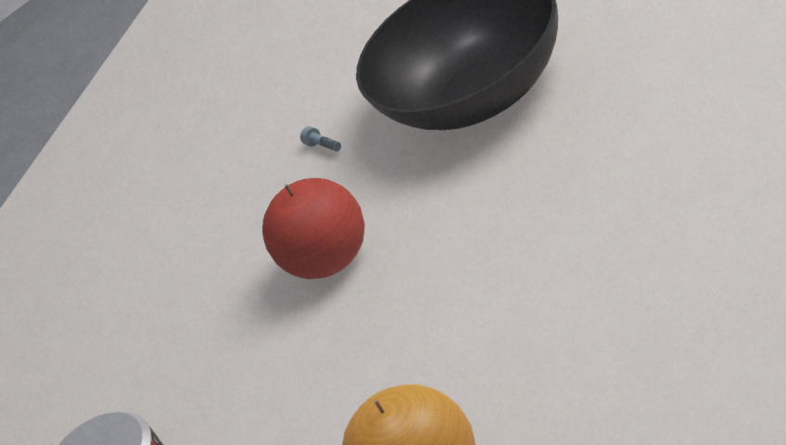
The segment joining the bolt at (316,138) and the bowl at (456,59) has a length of 0.4 ft.
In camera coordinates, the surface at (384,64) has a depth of 4.8 ft.
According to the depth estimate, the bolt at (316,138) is 4.8 ft from the camera.
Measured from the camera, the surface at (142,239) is 4.9 ft away.
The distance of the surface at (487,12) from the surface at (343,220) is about 0.8 ft.
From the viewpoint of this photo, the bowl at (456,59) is 4.8 ft away.
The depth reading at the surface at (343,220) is 4.3 ft.
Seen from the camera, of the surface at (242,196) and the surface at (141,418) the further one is the surface at (242,196).
